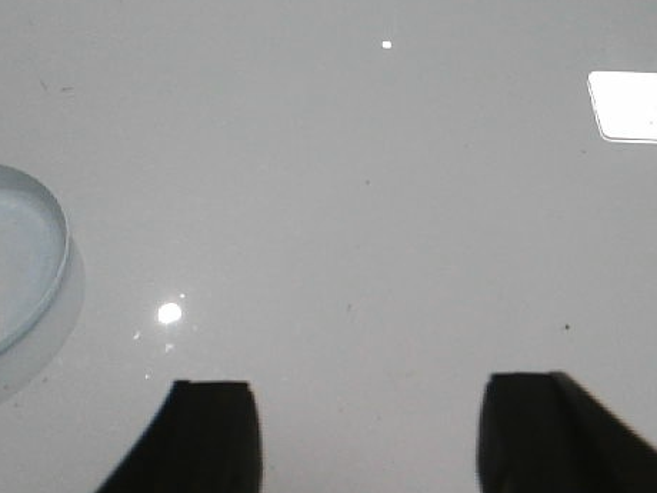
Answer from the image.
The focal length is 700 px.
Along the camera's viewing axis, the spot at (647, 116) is 23.7 inches out.
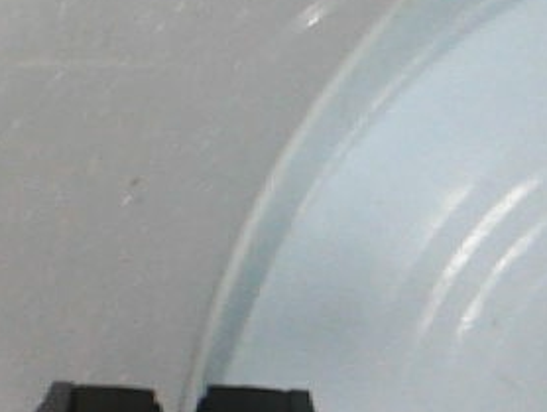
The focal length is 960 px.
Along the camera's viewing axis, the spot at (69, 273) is 6.9 inches out.
